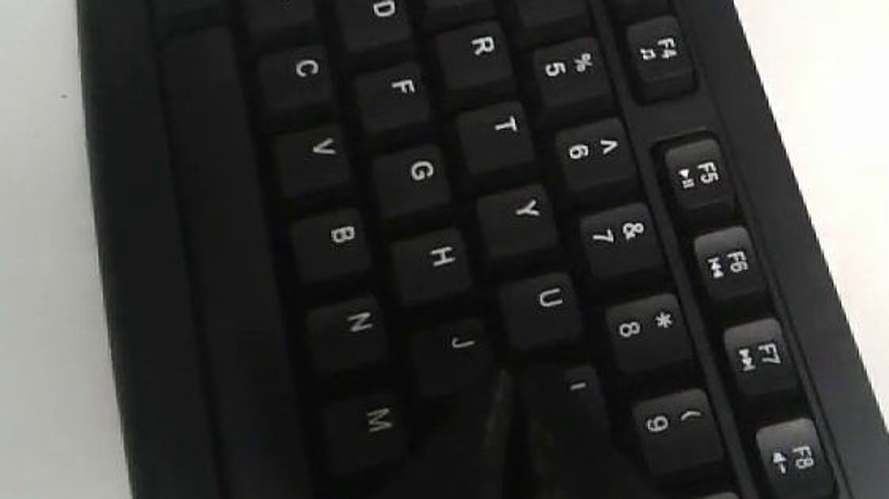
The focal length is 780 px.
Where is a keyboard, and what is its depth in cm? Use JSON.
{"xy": [398, 135], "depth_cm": 16.4}
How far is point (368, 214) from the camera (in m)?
0.161
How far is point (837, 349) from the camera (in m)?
0.152
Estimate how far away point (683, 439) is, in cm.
14.6
